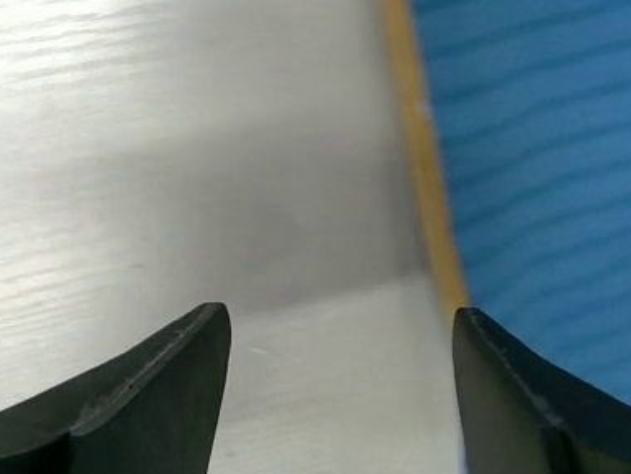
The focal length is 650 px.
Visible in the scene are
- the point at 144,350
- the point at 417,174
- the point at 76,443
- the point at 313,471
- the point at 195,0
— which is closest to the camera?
the point at 76,443

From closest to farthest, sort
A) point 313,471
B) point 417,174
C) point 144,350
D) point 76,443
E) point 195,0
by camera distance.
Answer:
point 76,443
point 144,350
point 195,0
point 417,174
point 313,471

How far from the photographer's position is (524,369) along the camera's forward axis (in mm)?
99

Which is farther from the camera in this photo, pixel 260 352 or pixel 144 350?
pixel 260 352

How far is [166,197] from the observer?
0.555ft

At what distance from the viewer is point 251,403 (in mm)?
192

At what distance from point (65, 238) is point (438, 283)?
0.10 metres

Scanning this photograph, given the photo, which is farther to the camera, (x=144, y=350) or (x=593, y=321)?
(x=593, y=321)

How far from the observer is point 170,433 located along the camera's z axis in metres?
0.11

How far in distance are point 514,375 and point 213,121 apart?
0.10m

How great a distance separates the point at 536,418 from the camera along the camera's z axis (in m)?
0.08

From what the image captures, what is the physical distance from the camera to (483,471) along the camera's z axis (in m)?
0.11

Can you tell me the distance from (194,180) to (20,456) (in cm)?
11.0

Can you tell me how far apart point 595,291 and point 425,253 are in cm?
5.7

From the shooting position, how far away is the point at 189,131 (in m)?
0.16

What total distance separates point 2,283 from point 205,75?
74 millimetres

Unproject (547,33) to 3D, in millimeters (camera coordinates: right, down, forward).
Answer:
(61, -53, 166)

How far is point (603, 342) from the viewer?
0.653ft

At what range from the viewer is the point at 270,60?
0.530 ft

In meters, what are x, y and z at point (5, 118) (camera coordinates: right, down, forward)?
(-0.073, -0.028, 0.158)

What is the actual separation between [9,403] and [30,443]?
0.402ft

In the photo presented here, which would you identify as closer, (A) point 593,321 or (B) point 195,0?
(B) point 195,0

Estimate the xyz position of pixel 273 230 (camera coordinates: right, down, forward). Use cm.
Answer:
(-1.1, -0.2, 17.6)
